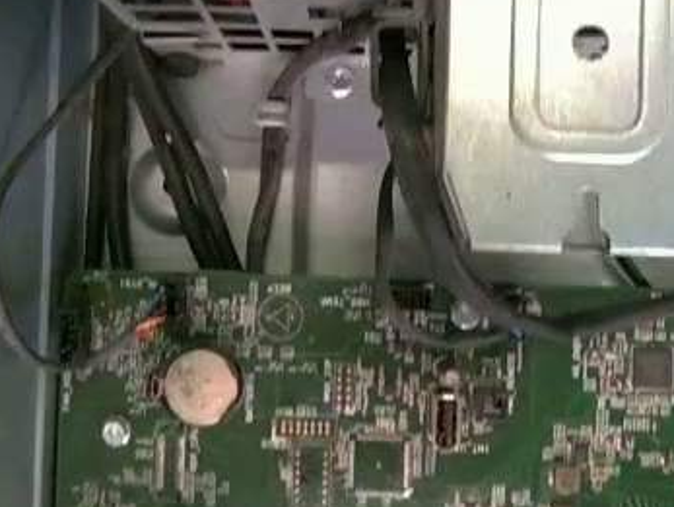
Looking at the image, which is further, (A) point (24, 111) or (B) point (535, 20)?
(A) point (24, 111)

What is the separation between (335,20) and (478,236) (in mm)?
80

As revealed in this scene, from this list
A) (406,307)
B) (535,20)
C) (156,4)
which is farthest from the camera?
(406,307)

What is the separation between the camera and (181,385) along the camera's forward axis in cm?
20.7

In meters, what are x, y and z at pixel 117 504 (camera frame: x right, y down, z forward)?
(-0.060, 0.069, 0.213)

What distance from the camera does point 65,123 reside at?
211mm

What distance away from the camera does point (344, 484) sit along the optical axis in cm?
21.2

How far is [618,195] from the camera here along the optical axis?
129 mm

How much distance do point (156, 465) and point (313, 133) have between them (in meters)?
0.103

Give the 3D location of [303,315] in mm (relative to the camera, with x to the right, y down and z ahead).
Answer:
(-9, 17, 212)

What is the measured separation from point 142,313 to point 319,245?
0.053 meters

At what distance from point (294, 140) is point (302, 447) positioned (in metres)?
0.087

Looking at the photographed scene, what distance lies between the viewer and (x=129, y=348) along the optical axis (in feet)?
0.700

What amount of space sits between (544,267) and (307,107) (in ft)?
0.271

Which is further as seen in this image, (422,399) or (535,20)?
(422,399)

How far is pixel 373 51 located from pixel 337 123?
2.84 inches

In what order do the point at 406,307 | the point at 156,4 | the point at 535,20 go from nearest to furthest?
the point at 535,20 → the point at 156,4 → the point at 406,307

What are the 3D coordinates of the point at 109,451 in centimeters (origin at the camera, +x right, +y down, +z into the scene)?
(-6.2, 5.4, 21.3)

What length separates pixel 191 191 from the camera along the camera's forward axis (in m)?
0.223

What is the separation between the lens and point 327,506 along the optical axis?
21.2cm

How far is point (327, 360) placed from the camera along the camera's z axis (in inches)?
8.35

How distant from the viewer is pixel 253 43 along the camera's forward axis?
208mm

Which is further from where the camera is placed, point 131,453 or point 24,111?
point 131,453
